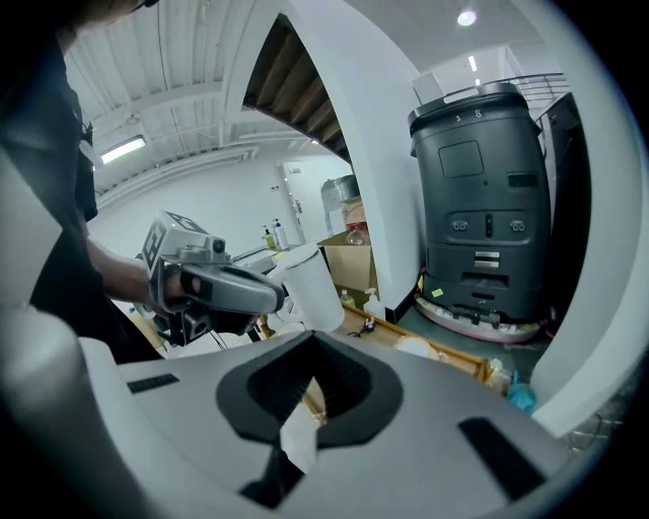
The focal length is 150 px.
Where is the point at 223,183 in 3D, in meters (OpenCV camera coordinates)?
(-1.832, -1.477, 2.552)

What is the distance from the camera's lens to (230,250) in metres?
2.745

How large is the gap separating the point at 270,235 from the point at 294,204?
2361mm

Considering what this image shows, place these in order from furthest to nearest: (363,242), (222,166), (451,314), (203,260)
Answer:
(222,166) → (363,242) → (451,314) → (203,260)

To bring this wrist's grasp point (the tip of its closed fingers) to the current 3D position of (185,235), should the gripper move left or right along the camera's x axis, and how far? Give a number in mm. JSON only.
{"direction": "left", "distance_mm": 148}

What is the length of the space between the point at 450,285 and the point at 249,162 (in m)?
3.649

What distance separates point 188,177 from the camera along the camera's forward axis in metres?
2.186

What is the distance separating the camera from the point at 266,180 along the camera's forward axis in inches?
116.35

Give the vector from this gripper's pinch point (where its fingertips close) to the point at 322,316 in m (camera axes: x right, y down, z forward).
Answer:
(0.024, 0.122, 0.344)

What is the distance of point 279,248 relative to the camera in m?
1.074

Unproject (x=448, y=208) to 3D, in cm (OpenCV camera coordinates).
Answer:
(52.2, -20.4, 48.5)

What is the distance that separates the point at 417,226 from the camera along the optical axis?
84.1 centimetres

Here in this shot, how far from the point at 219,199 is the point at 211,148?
3.316 feet

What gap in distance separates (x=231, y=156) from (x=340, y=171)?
2680mm

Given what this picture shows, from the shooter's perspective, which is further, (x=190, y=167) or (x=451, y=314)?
(x=190, y=167)

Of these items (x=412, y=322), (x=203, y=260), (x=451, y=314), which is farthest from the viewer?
(x=412, y=322)

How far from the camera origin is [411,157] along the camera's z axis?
76.3 cm

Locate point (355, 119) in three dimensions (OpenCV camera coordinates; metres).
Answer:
(0.163, -0.604, 0.513)

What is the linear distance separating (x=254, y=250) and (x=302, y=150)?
3.202m

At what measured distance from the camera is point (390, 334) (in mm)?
365

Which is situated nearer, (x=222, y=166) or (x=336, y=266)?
(x=336, y=266)

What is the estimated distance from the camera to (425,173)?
530mm

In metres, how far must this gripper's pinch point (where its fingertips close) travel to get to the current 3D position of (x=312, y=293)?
0.321

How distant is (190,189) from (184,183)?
0.169 m

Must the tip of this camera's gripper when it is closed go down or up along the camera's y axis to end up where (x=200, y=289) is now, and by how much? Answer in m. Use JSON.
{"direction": "up", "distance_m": 0.025}

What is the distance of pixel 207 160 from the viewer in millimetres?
2084

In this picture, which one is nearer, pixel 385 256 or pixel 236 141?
pixel 385 256
